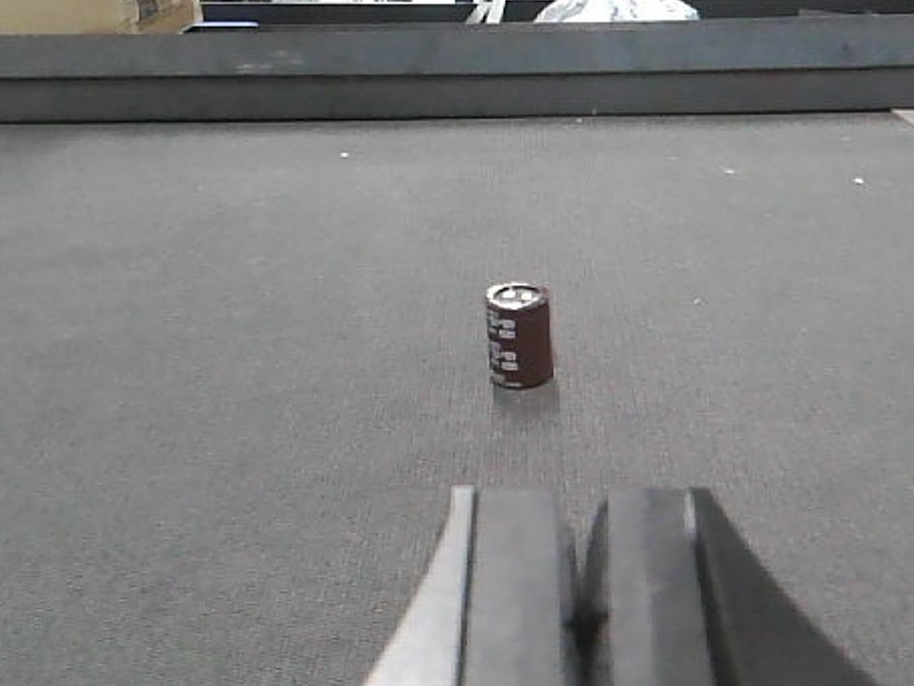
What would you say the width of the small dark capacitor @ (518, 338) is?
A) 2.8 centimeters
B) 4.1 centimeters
A)
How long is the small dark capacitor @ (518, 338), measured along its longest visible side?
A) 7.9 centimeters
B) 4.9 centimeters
B)
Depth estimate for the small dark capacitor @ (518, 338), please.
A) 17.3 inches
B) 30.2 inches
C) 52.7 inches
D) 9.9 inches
A)
